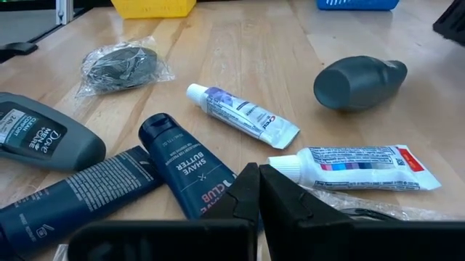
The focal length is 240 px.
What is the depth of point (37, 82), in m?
0.277
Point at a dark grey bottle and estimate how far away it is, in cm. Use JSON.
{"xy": [357, 83], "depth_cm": 17.4}
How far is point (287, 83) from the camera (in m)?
0.249
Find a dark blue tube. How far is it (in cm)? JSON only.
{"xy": [41, 218], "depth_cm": 12.3}
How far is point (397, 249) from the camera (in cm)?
3.6
